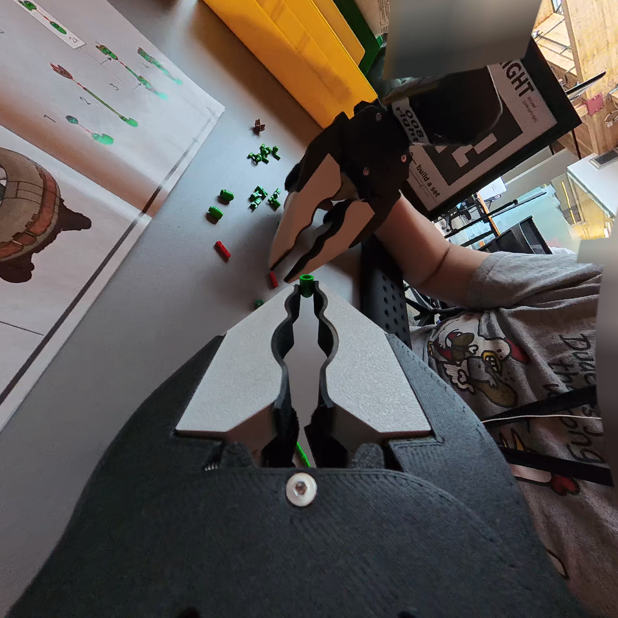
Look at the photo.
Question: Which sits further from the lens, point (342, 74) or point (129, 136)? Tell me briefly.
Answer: As for point (129, 136) and point (342, 74), the farther away is point (342, 74).

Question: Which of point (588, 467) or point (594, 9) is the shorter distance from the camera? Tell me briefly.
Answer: Out of point (588, 467) and point (594, 9), closest to the camera is point (588, 467).

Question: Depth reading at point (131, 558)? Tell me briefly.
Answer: The range from the camera to point (131, 558) is 4.2 centimeters.

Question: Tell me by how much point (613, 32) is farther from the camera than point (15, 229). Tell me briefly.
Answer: Depth-wise, point (613, 32) exceeds point (15, 229) by 403.4 centimeters.

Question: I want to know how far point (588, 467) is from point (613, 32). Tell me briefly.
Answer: The distance separating point (588, 467) and point (613, 32) is roughly 759.5 centimeters.

